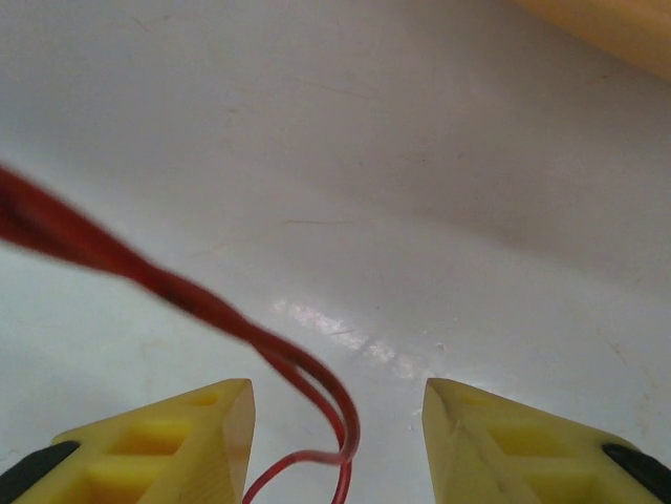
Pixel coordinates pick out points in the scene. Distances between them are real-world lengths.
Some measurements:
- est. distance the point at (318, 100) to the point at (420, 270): 6.7 centimeters
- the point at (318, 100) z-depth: 13.8 centimeters
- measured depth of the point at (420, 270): 14.0 centimeters
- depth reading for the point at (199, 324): 17.9 centimeters
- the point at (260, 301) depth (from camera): 16.5 centimeters
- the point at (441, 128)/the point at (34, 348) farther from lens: the point at (34, 348)
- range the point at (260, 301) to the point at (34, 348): 15.0 centimeters
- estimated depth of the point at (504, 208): 12.6 centimeters
